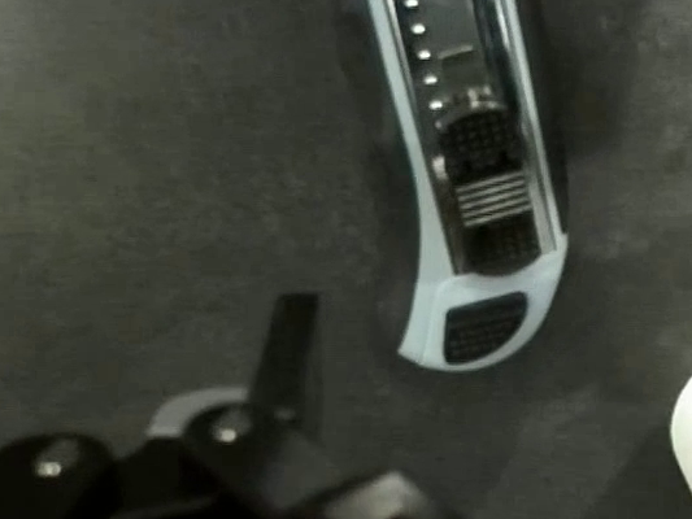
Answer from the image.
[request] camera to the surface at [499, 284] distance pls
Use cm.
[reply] Estimated at 20.0 cm.
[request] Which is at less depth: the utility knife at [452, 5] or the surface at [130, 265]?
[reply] The utility knife at [452, 5] is closer.
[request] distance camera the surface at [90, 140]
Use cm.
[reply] 20.5 cm from the camera.
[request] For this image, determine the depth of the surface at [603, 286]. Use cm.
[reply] It's 21.9 cm away.
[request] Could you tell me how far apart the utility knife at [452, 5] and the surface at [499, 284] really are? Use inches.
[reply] I get 2.4 in.
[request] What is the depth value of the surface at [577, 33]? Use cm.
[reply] Around 19.3 cm.
